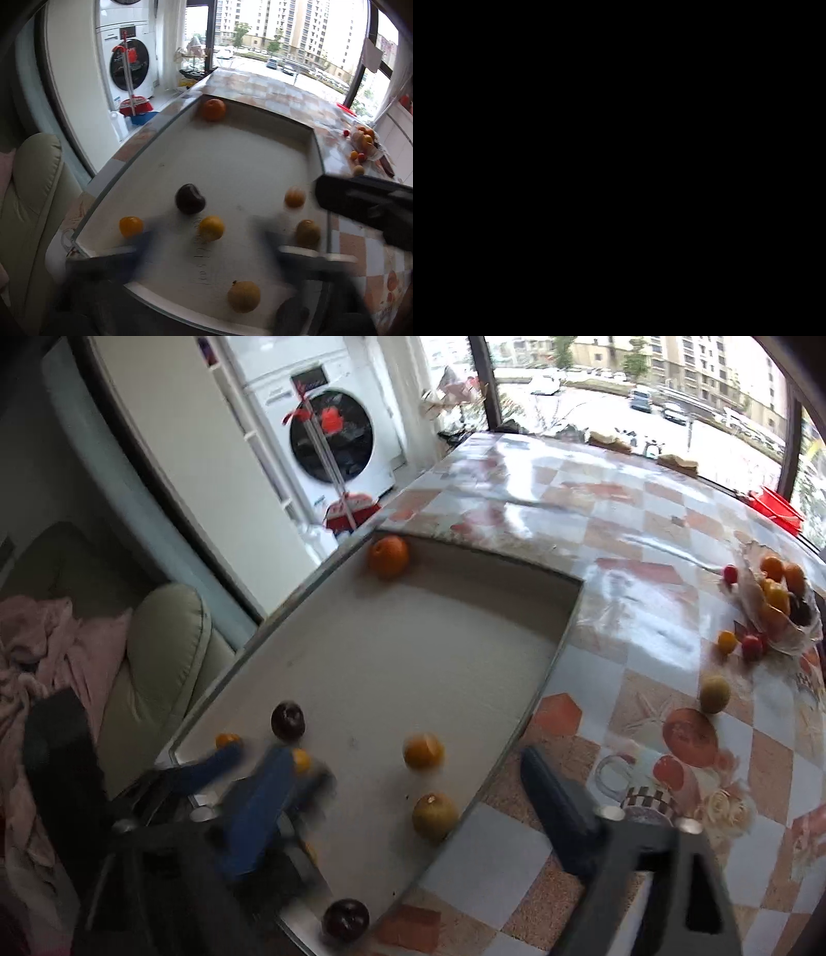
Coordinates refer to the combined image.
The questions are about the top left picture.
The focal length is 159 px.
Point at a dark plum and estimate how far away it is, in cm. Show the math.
Pixel: (190, 198)
Opposite edges: (179, 188), (198, 212)
Size in the image = sqrt((198 - 179)^2 + (212 - 188)^2) = 31 px
Physical size ≈ 2.8 cm
Distance from the camera = focal length * physical size / size in the image = 159 * 2.8 / 31 = 14.4 cm
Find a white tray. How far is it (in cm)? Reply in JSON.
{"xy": [245, 160], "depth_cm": 20.3}
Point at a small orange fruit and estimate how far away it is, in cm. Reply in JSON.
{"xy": [211, 228], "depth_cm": 10.5}
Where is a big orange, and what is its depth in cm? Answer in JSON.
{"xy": [213, 110], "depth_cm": 24.1}
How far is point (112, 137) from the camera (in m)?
0.857
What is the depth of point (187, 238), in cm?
13.3
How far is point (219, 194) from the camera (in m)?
0.166
